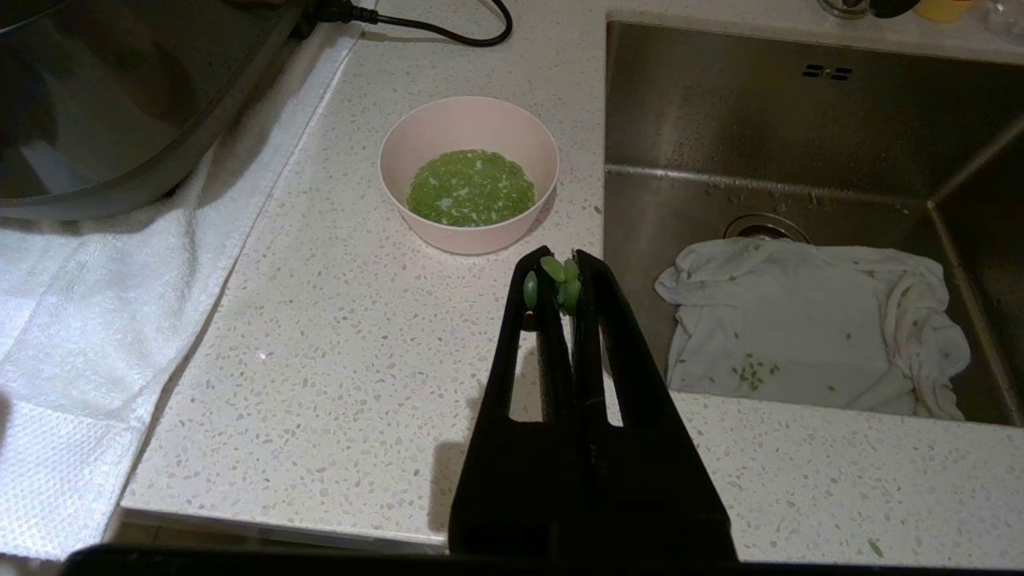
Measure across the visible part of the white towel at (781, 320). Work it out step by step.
Actual size ≈ 34.2 cm
Endpoints: (678, 311), (965, 338)
Size in pixels = √((965 - 678)² + (338 - 311)²) = 288 px
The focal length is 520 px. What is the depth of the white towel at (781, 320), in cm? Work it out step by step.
Depth = focal length × actual size / size in pixels = 520 × 34.2 / 288 = 61.8 cm
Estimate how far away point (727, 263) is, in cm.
61.1
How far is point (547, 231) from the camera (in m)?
0.38
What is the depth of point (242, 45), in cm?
34.5
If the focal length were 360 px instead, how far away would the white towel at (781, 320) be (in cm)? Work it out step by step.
Depth = focal length × actual size / size in pixels = 360 × 34.2 / 288 = 42.8 cm
